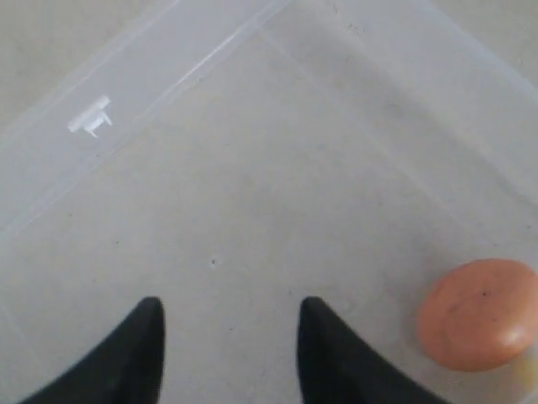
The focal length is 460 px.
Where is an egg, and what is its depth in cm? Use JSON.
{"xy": [481, 314], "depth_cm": 19.1}
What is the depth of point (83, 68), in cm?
31.2
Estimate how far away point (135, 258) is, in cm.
27.6
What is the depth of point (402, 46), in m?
0.273
